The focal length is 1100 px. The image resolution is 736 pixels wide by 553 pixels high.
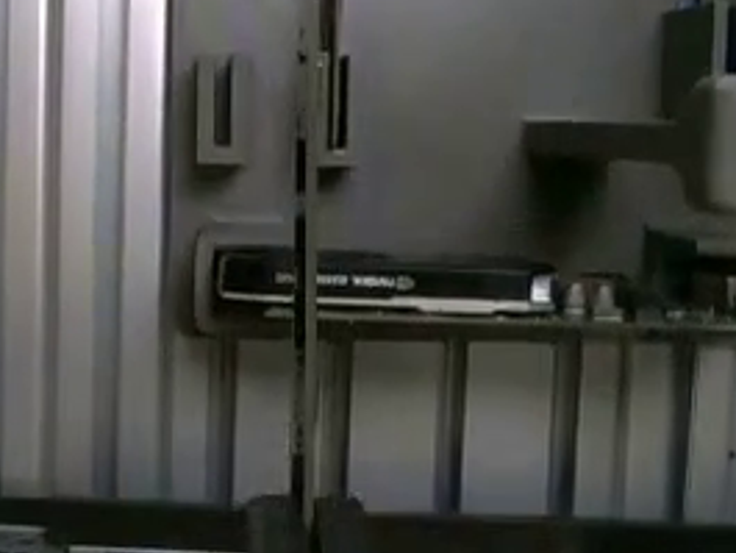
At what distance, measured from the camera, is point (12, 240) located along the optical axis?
355 millimetres

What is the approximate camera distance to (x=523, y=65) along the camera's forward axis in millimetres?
365

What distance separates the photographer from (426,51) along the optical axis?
1.181 feet

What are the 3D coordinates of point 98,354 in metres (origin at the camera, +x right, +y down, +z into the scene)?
(-0.091, 0.026, 0.364)

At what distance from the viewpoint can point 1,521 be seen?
360mm

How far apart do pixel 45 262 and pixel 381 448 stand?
0.13 metres

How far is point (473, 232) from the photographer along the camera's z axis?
37.0 cm

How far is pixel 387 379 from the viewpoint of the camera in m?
0.38

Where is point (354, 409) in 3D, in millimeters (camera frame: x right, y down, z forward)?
(-6, 45, 380)

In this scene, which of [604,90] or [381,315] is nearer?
[381,315]

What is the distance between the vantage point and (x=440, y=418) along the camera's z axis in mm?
385

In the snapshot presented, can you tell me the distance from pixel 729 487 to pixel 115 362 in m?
0.22

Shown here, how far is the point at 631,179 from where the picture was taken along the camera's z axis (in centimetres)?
37.6

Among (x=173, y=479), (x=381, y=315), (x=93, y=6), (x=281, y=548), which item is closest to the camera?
(x=281, y=548)

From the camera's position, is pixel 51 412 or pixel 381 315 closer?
pixel 381 315

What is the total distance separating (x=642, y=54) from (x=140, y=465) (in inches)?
8.54

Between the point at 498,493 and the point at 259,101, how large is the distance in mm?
158

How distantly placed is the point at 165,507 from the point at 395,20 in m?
0.18

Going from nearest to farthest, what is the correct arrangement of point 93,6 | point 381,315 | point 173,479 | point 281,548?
point 281,548 < point 381,315 < point 93,6 < point 173,479

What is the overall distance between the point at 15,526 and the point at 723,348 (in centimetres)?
24.9

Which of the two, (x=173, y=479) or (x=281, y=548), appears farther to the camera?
(x=173, y=479)

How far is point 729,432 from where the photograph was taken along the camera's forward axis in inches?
15.76

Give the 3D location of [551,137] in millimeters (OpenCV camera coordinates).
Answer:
(55, -43, 346)
